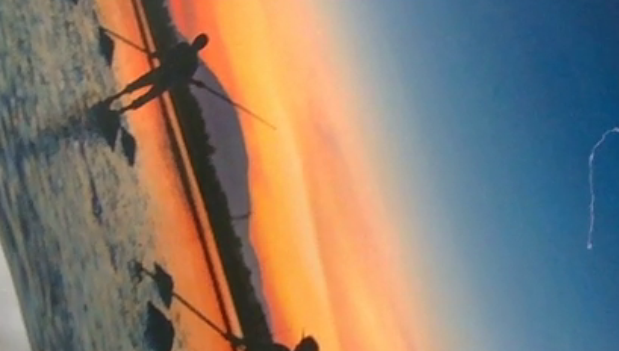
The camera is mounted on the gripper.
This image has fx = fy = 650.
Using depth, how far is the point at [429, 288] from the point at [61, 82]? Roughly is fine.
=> Close to 7 inches.
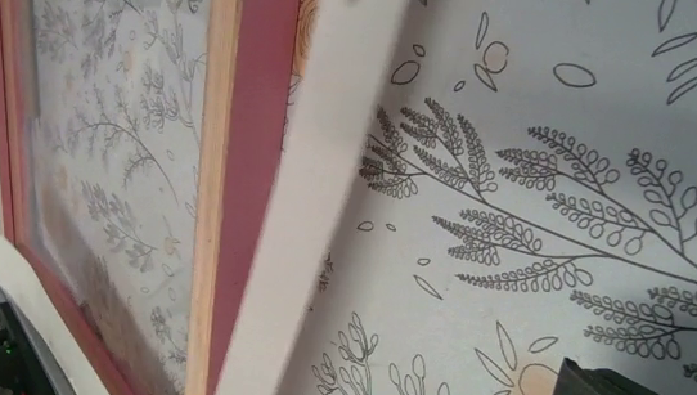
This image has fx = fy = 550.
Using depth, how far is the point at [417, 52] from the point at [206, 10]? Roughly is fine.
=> Close to 4 inches.
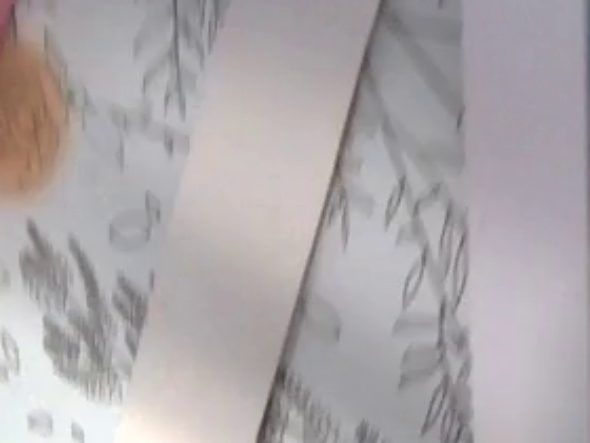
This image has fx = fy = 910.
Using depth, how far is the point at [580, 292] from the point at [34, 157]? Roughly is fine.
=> Close to 4 inches.
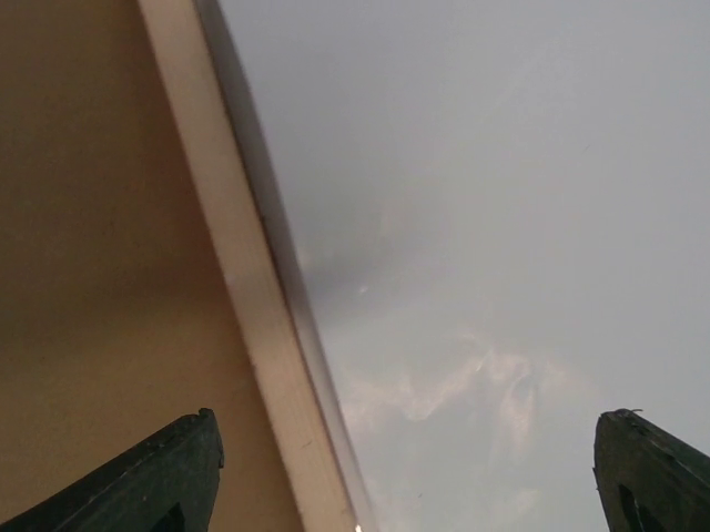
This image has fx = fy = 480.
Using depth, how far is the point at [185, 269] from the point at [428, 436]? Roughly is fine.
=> Close to 4 inches.
